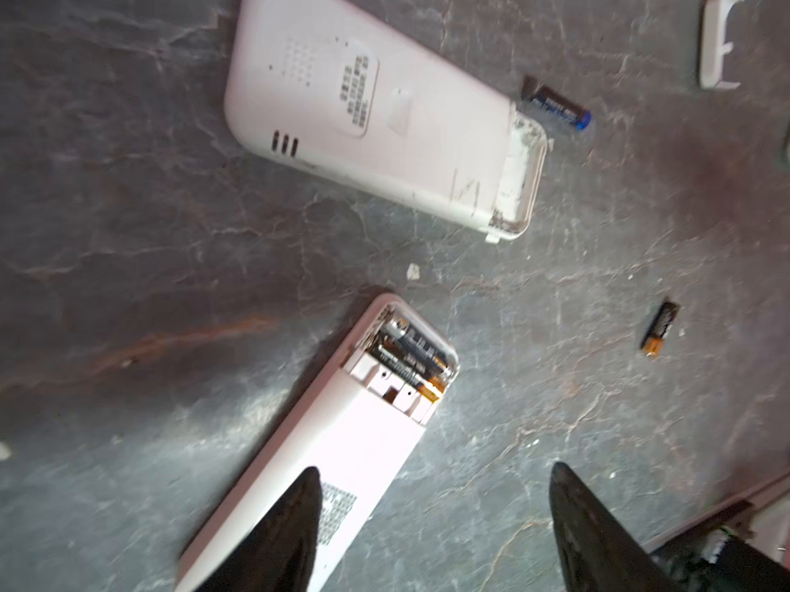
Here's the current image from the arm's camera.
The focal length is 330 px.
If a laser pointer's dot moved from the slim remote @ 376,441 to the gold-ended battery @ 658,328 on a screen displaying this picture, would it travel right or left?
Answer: right
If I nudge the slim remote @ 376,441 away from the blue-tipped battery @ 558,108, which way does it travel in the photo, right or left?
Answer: left
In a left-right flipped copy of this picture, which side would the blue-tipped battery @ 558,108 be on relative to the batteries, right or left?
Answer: left
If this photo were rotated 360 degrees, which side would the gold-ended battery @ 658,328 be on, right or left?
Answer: right
